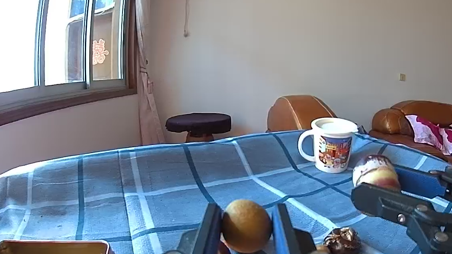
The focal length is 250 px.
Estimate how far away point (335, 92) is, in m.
2.50
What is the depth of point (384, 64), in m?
2.38
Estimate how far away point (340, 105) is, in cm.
253.3
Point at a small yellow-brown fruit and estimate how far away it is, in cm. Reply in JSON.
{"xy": [247, 228], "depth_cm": 11.1}
